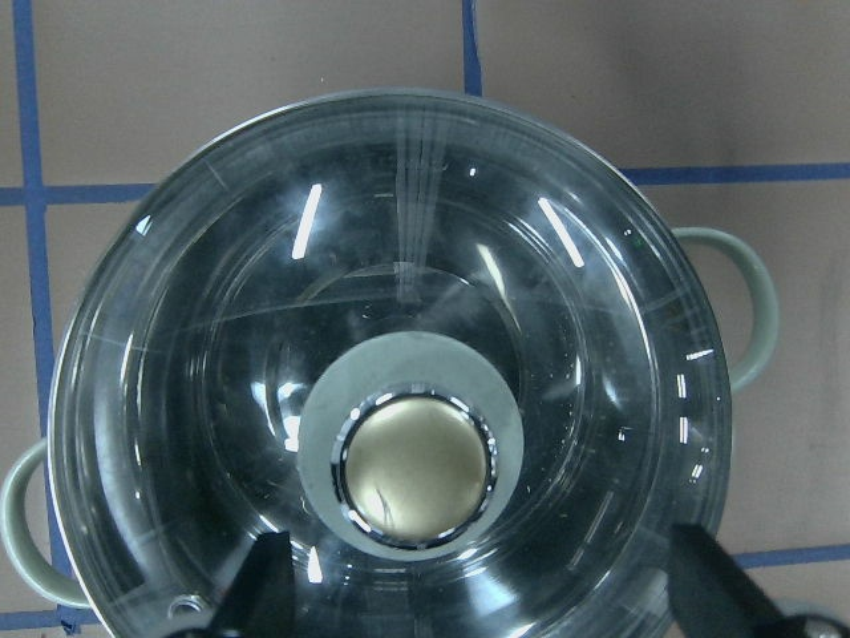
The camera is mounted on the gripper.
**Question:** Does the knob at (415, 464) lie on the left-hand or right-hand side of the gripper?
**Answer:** Left

